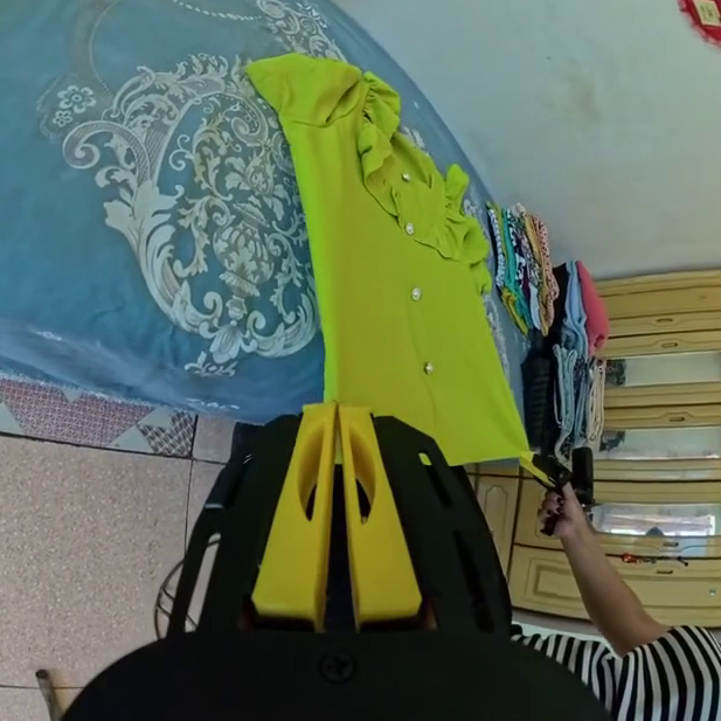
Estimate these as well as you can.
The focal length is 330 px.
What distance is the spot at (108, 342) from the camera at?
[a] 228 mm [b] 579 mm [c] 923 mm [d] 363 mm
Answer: a
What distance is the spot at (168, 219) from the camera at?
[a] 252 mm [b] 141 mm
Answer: a
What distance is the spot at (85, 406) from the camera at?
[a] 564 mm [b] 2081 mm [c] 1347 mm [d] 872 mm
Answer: a
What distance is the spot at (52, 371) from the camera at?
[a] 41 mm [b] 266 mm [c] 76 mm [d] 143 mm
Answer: b
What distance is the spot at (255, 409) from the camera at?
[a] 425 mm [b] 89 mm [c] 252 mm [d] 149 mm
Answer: a
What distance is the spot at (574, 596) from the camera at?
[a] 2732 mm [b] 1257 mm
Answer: b
